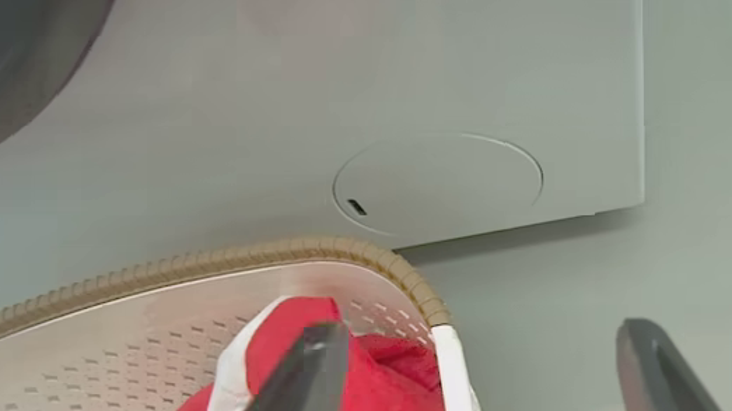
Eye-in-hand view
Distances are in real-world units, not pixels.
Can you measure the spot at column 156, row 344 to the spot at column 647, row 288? 0.285 meters
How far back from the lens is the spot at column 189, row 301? 0.376 meters
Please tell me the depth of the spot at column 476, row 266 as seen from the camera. 0.452 meters
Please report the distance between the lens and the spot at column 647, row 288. 0.392 meters
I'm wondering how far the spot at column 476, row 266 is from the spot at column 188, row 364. 0.185 meters
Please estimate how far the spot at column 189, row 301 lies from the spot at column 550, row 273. 0.212 meters
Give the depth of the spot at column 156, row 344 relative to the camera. 0.404 meters
